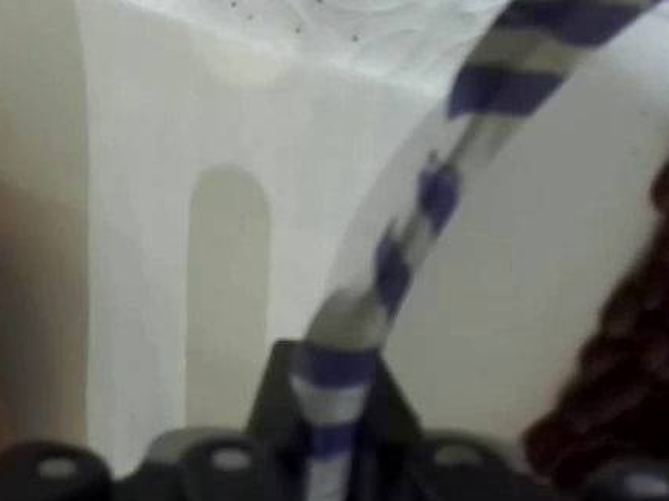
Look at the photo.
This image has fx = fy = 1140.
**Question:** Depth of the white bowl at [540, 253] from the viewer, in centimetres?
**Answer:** Around 30.8 cm.

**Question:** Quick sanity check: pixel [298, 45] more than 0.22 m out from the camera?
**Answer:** Yes.

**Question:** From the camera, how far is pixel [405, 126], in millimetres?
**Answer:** Maybe 317 mm.

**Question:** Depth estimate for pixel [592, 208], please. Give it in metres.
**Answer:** Its depth is about 0.298 m.

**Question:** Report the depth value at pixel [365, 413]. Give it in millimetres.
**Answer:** Somewhere near 148 mm.

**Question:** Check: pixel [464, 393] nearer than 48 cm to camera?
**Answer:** Yes.

